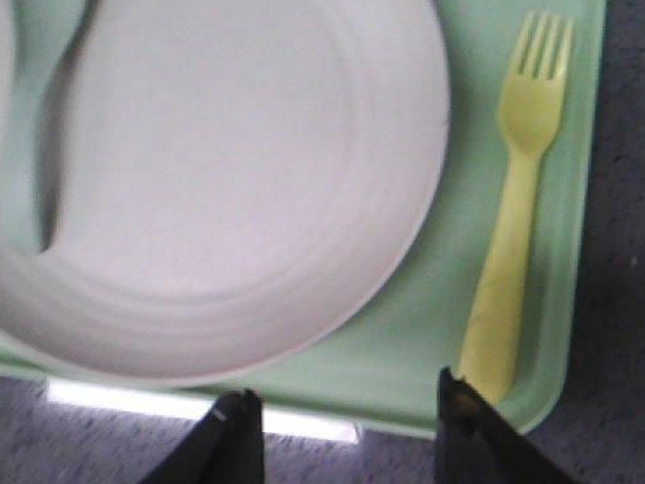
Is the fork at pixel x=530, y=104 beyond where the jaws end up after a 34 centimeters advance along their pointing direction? No.
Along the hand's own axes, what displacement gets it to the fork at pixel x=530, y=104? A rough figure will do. It's 8 centimeters to the right, 4 centimeters up and 17 centimeters forward in the gripper's frame.
